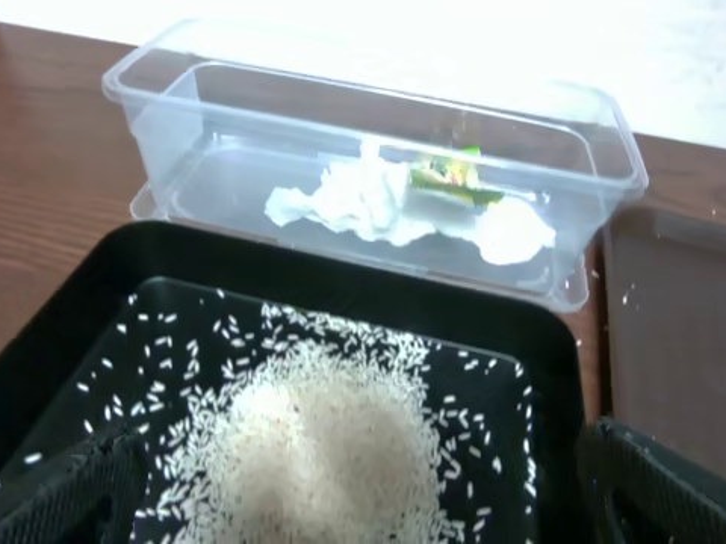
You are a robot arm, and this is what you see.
The z-distance from the camera to the yellow-green wrapper at pixel (454, 173) is 285 millimeters.
From the lens, the point at (561, 228) is about 305 millimeters away.
For the point at (708, 108) versus the white tissue at pixel (331, 204), the deeper object is the point at (708, 108).
In this image, the depth of the point at (333, 479) is roughly 236 millimeters.
Looking through the camera, the point at (336, 366) is about 284 millimeters away.
Between the point at (484, 241) and the point at (120, 352), the one closer to the camera is the point at (120, 352).
The distance of the yellow-green wrapper at pixel (454, 173) from the white tissue at pixel (331, 204) is about 84 millimeters.
Going straight from the point at (561, 228) to the point at (708, 108) covers 349 millimeters.
